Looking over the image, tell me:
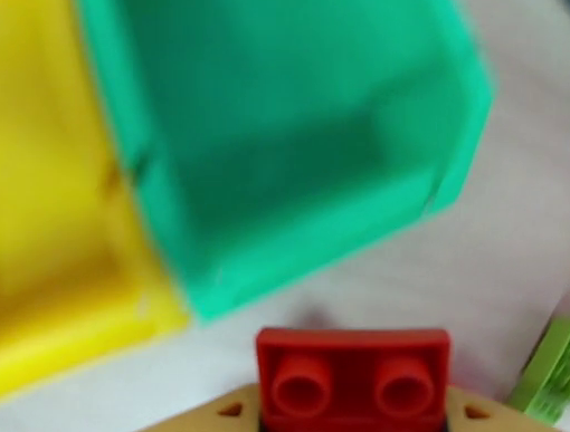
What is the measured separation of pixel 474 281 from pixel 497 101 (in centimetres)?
10.1

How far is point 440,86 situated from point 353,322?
0.117 m

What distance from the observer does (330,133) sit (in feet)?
0.699

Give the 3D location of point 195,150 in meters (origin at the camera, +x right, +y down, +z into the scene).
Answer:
(-0.039, -0.028, 0.200)

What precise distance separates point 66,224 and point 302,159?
111 mm

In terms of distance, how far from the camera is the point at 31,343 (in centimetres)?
14.7

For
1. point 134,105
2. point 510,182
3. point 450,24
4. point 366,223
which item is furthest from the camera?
point 510,182

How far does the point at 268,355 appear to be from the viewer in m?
0.070

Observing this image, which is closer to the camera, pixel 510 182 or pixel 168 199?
pixel 168 199

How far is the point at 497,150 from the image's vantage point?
0.236 meters

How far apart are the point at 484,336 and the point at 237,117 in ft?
0.568

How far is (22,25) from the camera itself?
0.591ft

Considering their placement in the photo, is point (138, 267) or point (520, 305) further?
point (520, 305)

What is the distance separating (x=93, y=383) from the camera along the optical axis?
194 millimetres

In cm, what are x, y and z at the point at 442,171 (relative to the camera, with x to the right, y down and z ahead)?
(6.1, -1.7, 17.7)

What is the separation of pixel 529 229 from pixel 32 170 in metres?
0.259

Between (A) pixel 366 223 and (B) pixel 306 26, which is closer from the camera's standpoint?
(A) pixel 366 223

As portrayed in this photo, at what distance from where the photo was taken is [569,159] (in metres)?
0.248

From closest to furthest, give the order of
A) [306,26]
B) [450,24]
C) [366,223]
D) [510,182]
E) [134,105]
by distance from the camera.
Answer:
[134,105] → [450,24] → [366,223] → [306,26] → [510,182]

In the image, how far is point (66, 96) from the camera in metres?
0.120

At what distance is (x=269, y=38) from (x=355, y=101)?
0.164 ft

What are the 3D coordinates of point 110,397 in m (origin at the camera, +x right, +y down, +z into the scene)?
(-0.084, 0.086, 0.196)

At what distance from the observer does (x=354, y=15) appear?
0.191 m
